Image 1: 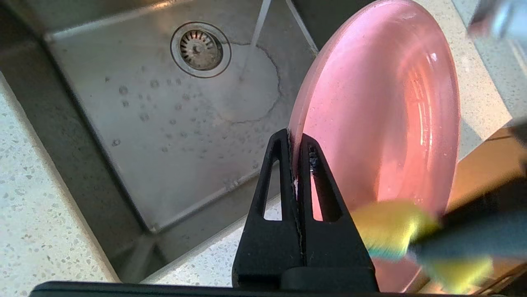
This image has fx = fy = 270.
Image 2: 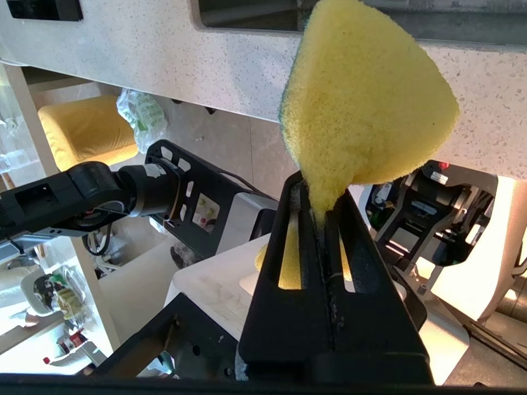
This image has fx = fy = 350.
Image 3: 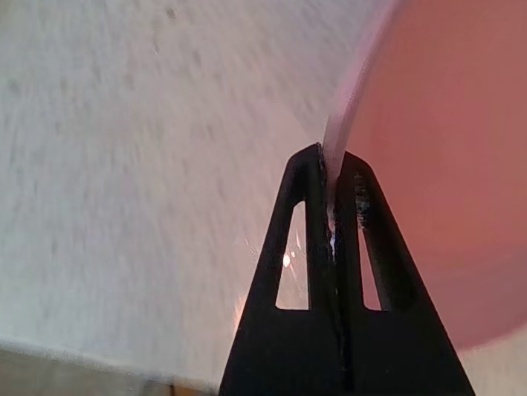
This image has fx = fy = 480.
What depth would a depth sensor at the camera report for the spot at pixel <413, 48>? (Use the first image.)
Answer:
183mm.
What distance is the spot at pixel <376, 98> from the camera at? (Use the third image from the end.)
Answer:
About 187mm.
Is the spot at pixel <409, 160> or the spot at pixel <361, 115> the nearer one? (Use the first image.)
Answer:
The spot at pixel <361, 115> is closest.
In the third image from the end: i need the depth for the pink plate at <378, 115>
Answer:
It's about 192mm away.
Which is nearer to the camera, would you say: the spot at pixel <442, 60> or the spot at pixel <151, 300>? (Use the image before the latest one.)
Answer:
Should be the spot at pixel <442, 60>.
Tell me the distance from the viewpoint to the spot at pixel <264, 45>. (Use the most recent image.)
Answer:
Depth: 171mm.
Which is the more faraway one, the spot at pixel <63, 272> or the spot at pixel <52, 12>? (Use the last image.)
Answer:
I think the spot at pixel <63, 272>.
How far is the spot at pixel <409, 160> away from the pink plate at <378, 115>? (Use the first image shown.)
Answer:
roughly 50mm
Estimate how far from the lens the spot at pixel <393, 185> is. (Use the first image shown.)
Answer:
208mm.
